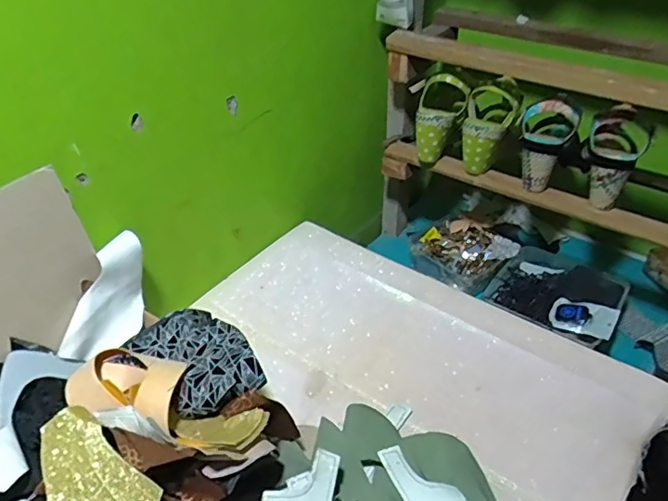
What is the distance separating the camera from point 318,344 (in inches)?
30.11

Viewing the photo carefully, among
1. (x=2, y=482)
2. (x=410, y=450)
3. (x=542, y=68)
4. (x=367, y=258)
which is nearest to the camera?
(x=2, y=482)

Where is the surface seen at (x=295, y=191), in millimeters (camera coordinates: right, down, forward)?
(-68, -104, 968)

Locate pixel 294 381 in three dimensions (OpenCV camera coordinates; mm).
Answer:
(-52, 173, 719)

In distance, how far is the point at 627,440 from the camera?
65.4 cm

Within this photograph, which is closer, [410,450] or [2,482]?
[2,482]

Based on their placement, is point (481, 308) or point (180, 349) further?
point (481, 308)

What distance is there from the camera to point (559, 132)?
0.932 metres

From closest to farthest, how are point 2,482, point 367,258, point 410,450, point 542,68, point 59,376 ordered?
point 2,482
point 59,376
point 410,450
point 542,68
point 367,258

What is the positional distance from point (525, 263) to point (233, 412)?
0.656 metres

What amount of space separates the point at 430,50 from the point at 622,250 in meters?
0.578

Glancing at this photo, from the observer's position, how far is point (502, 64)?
0.774m

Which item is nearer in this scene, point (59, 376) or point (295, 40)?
point (59, 376)

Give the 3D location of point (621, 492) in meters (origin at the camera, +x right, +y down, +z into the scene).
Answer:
(0.320, 0.269, 0.609)

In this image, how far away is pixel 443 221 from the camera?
3.647ft

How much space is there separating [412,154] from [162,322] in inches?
20.59

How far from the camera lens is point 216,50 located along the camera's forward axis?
2.275 ft

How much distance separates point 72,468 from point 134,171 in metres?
0.338

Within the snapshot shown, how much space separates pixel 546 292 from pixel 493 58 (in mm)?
411

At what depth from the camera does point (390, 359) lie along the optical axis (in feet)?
2.414

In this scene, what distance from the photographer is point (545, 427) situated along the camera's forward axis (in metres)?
0.666

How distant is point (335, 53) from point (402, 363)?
51.7cm

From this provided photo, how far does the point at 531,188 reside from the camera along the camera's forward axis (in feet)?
2.765
